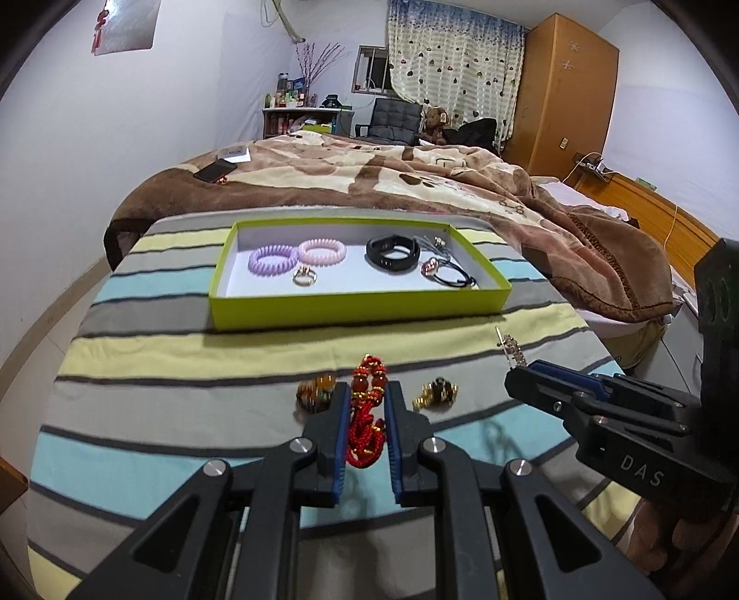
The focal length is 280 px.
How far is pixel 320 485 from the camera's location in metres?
0.063

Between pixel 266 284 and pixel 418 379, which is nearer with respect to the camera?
pixel 418 379

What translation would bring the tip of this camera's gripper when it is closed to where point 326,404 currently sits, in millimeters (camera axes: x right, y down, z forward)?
(-23, 17, 33)

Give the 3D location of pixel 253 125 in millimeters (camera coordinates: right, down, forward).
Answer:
(-963, -1640, 1884)

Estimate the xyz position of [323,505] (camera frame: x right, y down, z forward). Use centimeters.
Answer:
(-1.1, 4.9, 6.2)

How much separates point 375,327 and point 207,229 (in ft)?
0.933

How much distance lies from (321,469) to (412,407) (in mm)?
126

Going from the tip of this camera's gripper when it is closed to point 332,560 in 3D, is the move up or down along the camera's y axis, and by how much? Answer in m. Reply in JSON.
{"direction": "down", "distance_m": 0.088}

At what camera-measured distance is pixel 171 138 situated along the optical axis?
1138 millimetres

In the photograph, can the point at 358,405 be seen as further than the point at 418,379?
No

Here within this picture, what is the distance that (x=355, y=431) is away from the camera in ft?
0.371

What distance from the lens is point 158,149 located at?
108.0cm

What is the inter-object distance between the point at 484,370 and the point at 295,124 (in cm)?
268.1

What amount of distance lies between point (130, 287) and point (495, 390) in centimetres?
37.2

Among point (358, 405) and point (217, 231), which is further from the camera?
point (217, 231)

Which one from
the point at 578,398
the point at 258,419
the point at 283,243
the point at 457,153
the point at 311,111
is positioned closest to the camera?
the point at 578,398

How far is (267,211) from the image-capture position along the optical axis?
0.396 metres

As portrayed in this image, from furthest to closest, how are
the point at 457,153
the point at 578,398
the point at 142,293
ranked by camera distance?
the point at 457,153 → the point at 142,293 → the point at 578,398

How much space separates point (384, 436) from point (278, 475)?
60mm

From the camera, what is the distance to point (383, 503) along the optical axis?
13.3 cm

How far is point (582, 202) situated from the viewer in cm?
111.8

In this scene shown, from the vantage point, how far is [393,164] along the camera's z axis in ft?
3.219

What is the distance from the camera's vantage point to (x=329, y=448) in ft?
0.244

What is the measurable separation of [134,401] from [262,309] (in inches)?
4.89

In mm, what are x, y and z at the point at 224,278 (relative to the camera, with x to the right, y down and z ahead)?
(-131, -36, 239)

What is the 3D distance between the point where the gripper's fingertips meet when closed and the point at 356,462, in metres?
0.035

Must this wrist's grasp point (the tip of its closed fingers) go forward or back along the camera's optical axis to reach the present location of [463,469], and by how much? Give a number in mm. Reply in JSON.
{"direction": "back", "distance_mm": 67}
